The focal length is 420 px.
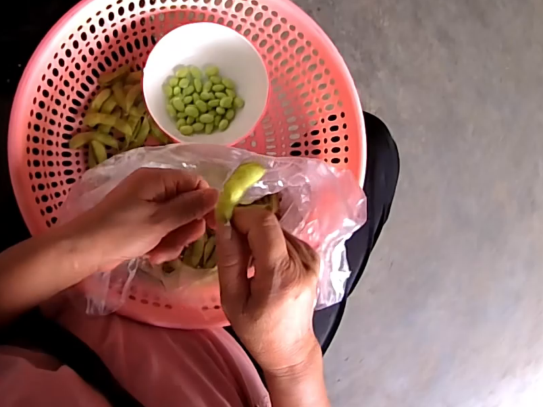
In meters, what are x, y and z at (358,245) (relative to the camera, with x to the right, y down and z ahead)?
(0.097, 0.047, 0.453)

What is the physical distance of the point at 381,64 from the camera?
0.917 m

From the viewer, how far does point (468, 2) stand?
1.051 m

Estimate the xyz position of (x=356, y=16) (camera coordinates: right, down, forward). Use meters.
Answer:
(0.223, -0.431, 0.914)

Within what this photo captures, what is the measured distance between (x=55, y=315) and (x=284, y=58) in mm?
349

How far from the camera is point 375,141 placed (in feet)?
1.502

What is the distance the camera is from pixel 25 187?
1.003 feet

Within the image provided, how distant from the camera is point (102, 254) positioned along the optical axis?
0.282 metres

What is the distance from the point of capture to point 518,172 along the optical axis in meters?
1.060

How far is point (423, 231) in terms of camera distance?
909mm

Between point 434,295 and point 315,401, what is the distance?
2.224 feet

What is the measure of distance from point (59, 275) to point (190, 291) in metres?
0.129

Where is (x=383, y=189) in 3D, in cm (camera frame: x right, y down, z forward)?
(13.1, -1.3, 47.1)

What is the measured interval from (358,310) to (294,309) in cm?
63.8

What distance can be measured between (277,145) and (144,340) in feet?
0.896

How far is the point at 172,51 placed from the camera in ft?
1.282

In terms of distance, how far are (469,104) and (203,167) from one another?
0.901 m

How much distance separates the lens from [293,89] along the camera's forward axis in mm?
461
